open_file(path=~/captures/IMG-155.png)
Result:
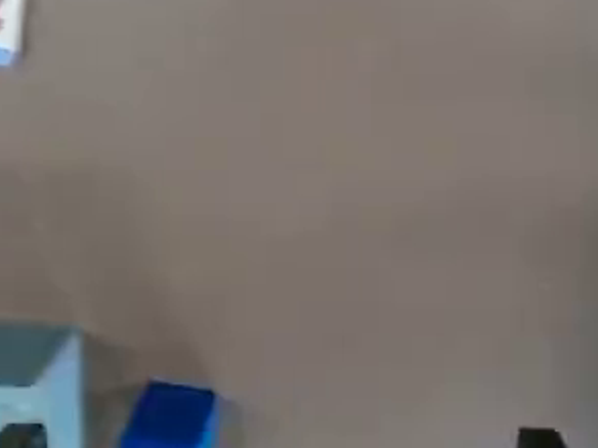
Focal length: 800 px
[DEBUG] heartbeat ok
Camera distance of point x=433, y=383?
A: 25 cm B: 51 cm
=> B
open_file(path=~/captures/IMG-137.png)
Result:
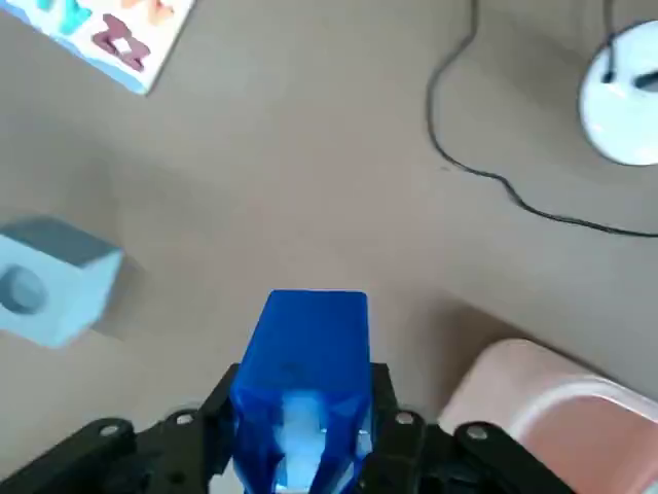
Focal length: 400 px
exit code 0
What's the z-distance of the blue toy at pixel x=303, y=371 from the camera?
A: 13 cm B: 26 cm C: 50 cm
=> A
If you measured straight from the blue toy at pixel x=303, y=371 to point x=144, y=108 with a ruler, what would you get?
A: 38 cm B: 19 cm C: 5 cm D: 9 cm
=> A
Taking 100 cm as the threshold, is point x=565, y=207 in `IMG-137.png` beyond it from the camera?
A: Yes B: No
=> B
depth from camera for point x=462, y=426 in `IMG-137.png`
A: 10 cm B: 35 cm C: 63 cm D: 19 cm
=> A
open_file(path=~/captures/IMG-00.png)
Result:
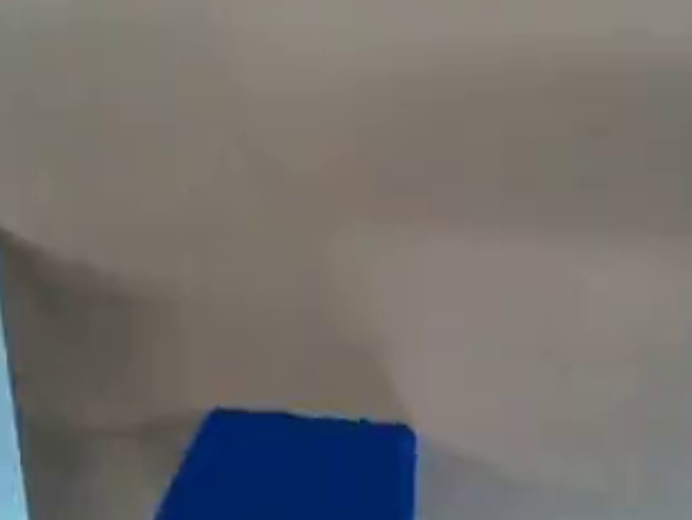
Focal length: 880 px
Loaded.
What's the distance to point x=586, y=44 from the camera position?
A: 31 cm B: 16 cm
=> B
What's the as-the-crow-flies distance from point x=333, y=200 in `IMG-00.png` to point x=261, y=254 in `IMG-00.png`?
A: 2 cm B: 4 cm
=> A
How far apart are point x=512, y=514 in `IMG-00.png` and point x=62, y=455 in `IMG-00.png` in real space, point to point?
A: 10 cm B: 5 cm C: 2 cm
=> A
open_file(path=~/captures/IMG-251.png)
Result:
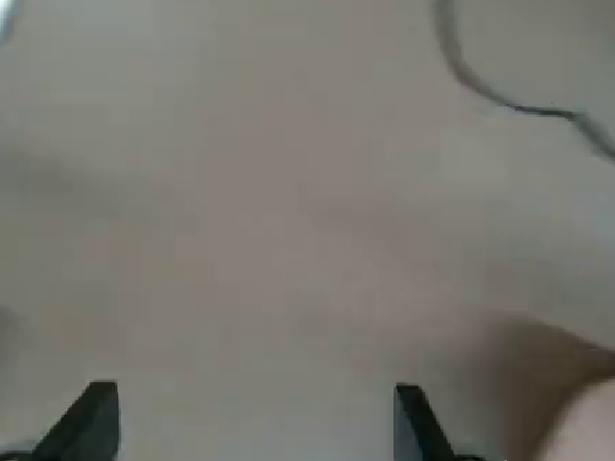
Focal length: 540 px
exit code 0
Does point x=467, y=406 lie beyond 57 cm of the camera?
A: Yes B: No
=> B
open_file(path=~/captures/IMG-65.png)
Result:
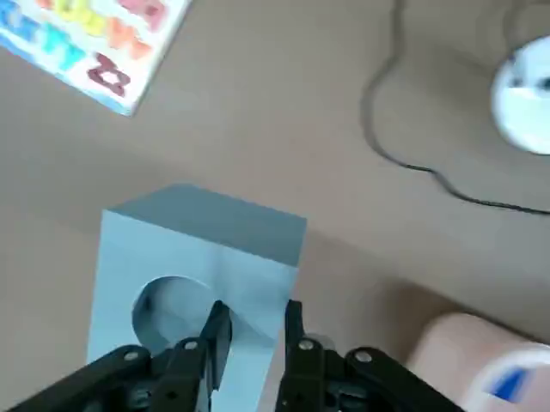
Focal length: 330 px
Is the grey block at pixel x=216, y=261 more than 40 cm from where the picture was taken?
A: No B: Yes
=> A
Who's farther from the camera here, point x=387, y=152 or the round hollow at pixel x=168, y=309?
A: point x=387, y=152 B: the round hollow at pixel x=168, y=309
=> A
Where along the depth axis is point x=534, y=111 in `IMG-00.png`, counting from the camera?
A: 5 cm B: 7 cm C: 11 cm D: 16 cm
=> D
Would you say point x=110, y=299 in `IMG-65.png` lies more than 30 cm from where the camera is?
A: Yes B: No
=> B
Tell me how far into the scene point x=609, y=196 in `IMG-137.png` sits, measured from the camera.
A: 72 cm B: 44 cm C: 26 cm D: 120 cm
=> B
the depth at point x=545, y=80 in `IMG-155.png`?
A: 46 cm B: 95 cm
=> A
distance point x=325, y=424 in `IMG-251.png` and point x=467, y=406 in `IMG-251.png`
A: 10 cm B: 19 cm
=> A
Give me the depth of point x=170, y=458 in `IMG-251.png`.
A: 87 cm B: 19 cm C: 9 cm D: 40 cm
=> D
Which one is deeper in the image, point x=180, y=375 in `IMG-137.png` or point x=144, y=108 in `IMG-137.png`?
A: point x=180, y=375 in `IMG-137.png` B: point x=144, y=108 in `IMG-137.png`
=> A
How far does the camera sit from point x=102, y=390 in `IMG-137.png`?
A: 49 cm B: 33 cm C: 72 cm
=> A
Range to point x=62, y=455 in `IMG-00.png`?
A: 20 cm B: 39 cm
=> A
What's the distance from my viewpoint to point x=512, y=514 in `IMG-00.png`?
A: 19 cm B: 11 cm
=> A
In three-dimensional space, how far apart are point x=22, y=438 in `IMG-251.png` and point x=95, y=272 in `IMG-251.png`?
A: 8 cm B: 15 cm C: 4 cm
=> B
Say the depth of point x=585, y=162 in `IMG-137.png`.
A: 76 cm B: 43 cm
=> B
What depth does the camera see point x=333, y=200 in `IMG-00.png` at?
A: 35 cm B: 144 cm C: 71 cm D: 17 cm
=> D
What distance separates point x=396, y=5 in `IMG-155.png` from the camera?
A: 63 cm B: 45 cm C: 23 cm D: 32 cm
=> B
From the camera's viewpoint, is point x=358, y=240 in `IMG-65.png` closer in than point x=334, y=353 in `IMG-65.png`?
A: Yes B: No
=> B
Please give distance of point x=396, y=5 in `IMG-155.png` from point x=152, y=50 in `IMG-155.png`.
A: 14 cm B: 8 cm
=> A
